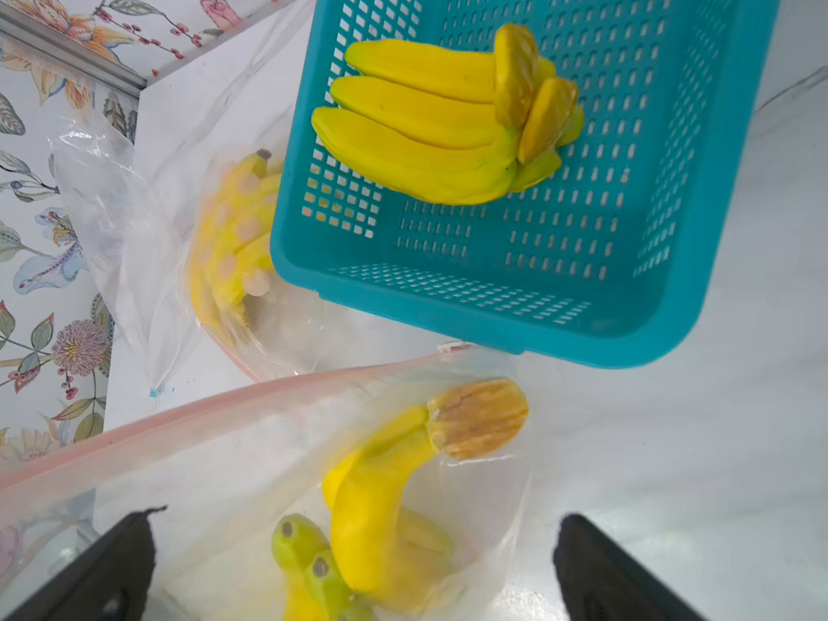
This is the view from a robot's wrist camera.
Question: Work out how far the gripper fingertips are from the teal basket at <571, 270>.
1. 25 cm
2. 14 cm
3. 46 cm
4. 83 cm
Answer: 1.

Question: Is the gap between the fingertips and the banana at <439, 175> smaller than 60 cm?
1. No
2. Yes
Answer: 2.

